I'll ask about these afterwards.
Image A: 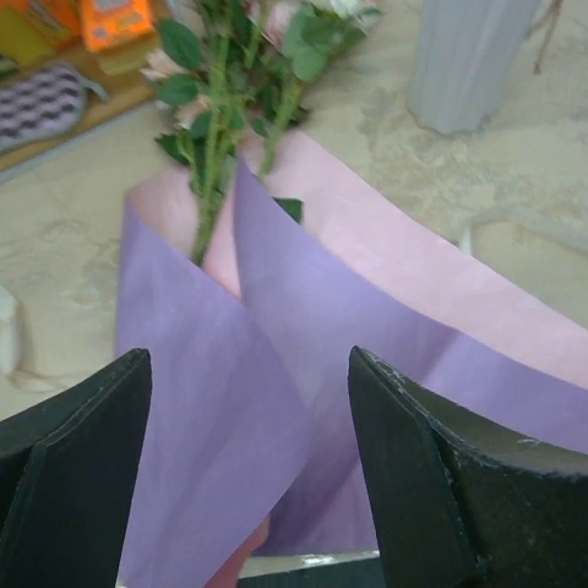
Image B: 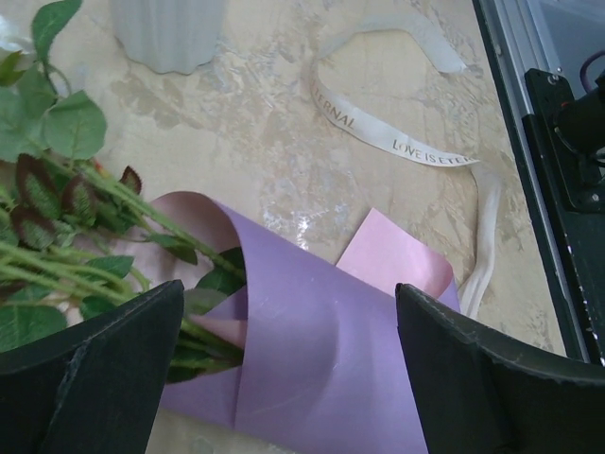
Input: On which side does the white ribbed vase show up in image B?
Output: left
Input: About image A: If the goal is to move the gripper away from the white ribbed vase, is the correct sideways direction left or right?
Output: left
